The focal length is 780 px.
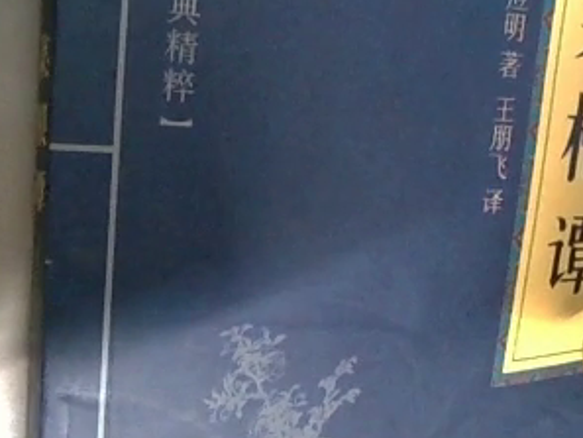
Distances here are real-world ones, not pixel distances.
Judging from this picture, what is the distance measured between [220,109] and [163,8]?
0.016 metres

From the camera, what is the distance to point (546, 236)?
14.8cm

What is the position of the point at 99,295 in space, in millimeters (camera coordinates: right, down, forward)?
(-27, 11, 108)

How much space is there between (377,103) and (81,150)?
48 mm

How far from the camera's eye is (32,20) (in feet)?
0.338

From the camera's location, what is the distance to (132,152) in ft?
0.348

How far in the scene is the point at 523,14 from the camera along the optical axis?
0.443ft

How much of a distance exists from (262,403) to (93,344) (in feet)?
0.100

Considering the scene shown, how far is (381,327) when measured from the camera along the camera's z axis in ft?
0.437

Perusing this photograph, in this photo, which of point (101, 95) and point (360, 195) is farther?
point (360, 195)

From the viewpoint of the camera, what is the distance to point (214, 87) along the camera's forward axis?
11.0 centimetres

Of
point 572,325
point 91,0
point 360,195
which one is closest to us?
point 91,0

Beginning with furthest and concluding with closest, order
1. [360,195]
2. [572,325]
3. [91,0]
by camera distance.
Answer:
[572,325] > [360,195] > [91,0]

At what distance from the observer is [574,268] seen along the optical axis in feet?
0.505

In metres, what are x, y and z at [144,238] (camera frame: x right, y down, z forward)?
(-0.021, 0.003, 0.109)

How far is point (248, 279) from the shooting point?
0.119 m

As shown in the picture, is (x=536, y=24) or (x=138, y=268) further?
(x=536, y=24)

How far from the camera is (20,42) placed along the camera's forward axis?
10.3 centimetres

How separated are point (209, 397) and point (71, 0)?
0.204 ft

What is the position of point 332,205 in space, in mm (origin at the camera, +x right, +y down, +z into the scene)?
(6, -2, 123)

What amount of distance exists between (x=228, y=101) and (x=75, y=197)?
0.085ft

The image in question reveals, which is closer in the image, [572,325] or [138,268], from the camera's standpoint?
[138,268]
